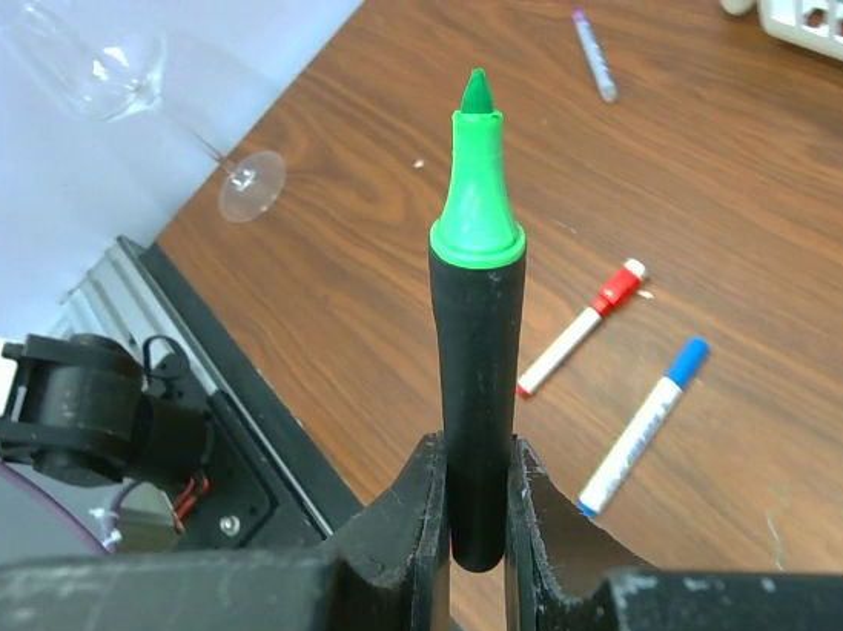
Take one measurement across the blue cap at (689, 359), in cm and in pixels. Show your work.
True size ≈ 3.1 cm
Edge pixels: (674, 382), (704, 340)
Apparent size = √((704 - 674)² + (382 - 340)²) = 52 px
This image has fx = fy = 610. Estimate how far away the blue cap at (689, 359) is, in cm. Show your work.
Distance from the camera = focal length × true size / apparent size = 610 × 3.1 / 52 = 36.4 cm
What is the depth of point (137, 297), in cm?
59.4
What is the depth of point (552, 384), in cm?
38.7
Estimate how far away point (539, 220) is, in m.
0.434
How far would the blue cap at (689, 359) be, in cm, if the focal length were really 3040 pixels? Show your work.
Distance from the camera = focal length × true size / apparent size = 3040 × 3.1 / 52 = 181.2 cm
